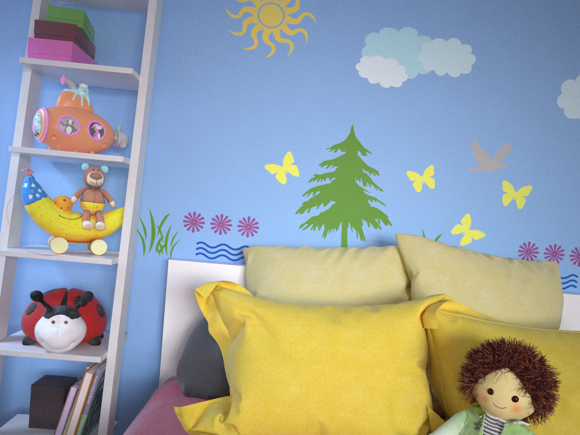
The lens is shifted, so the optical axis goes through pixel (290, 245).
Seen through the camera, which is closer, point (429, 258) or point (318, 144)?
point (429, 258)

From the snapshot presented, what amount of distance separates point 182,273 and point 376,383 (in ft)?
2.74

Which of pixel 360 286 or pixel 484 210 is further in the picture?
pixel 484 210

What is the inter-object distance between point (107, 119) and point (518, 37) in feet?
4.86

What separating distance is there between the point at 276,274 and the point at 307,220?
0.33 meters

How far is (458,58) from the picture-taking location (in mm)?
1780

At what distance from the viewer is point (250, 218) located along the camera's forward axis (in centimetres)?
179

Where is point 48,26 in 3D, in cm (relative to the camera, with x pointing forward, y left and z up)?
(152, 73, 66)

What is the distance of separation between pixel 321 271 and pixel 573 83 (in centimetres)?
117

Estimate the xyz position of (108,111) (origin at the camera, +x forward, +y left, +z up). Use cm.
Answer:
(175, 63, 47)

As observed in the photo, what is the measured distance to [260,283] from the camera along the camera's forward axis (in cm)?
156

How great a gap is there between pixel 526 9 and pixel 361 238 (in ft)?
3.28

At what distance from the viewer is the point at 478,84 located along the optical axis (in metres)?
1.79

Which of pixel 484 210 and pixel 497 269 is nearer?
pixel 497 269

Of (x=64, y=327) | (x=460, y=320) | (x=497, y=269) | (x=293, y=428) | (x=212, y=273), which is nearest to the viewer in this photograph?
(x=293, y=428)

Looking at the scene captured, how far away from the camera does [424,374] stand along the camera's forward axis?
1.20 m

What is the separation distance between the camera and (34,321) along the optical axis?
1.48 meters

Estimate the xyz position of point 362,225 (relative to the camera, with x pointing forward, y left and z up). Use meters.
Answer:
(1.80, -0.26, 0.07)

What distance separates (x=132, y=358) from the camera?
1.80 meters

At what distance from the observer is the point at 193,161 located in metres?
1.77

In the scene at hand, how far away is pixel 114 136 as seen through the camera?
166 centimetres

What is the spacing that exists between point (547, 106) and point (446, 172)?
0.43 metres

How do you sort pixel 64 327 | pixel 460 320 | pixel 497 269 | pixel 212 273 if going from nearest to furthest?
pixel 460 320, pixel 64 327, pixel 497 269, pixel 212 273
